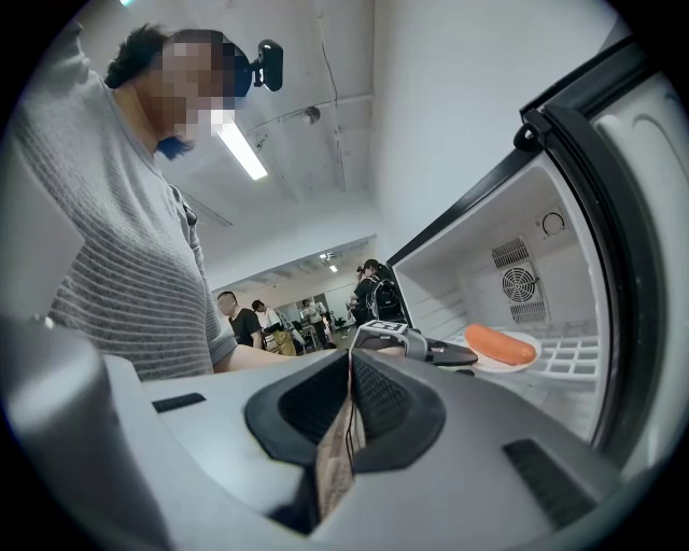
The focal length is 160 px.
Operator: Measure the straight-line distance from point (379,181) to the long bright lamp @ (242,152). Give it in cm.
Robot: 182
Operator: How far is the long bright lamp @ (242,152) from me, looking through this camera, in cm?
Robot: 128
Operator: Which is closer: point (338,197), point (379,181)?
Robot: point (379,181)
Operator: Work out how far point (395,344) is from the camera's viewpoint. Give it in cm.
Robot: 22
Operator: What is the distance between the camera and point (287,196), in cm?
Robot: 286
